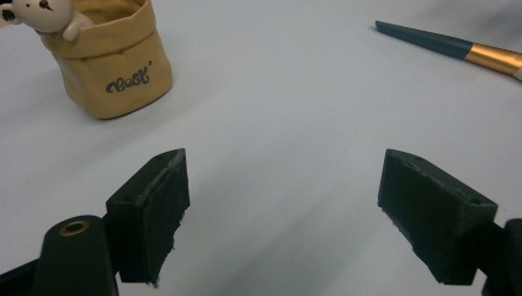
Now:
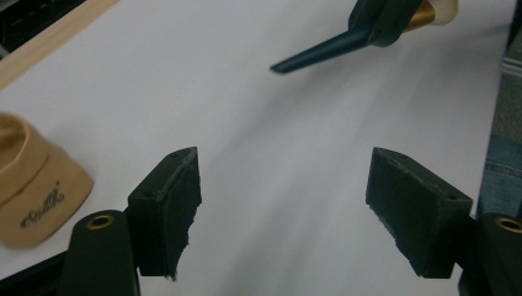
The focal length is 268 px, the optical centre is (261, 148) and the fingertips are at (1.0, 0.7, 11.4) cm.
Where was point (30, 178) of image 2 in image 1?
[134, 42]
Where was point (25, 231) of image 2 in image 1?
[107, 97]
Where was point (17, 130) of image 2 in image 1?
[133, 3]
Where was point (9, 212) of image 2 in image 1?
[104, 68]
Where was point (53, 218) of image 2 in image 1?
[132, 98]
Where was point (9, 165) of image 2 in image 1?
[124, 18]
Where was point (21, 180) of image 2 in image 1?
[128, 40]
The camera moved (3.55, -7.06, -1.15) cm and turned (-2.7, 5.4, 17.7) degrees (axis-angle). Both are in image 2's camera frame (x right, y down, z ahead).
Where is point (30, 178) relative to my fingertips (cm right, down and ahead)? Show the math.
Match in image 1: (134, 42)
Lens distortion: small
With the camera's turn undone = (134, 42) rotated by (2.7, -5.4, -17.7) degrees = (68, 72)
Parallax in y = 72 - 178 = -106 px
Pixels from centre = 72 - 148 = -76 px
Depth = (focal length × move down - pixels from centre × move ahead) / parallax = (268 × (-7.06) - (-76) × (-1.15)) / (-106) = (-1892.08 - 87.4) / (-106) = -1979.48 / (-106) = 18.7 cm
Right of the camera ≈ -16.3 cm
Down from the camera ≈ 2.1 cm
From the fingertips = (right, down, depth) - fingertips = (-16.3, 2.1, 18.7) - (1.0, 0.7, 11.4) = (-17.3, 1.4, 7.3) cm
Is that point where the fingertips would close? no
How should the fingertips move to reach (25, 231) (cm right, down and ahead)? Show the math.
Match in image 1: (107, 97)
Lens distortion: small
With the camera's turn undone = (107, 97) rotated by (2.7, -5.4, -17.7) degrees = (60, 137)
Parallax in y = 137 - 231 = -94 px
Pixels from centre = 137 - 148 = -11 px
Depth = (focal length × move down - pixels from centre × move ahead) / parallax = (268 × (-7.06) - (-11) × (-1.15)) / (-94) = (-1892.08 - 12.65) / (-94) = -1904.73 / (-94) = 20.3 cm
Right of the camera ≈ -18.1 cm
Down from the camera ≈ 6.3 cm
From the fingertips = (right, down, depth) - fingertips = (-18.1, 6.3, 20.3) - (1.0, 0.7, 11.4) = (-19.1, 5.6, 8.9) cm
Is that point where the fingertips would close? no
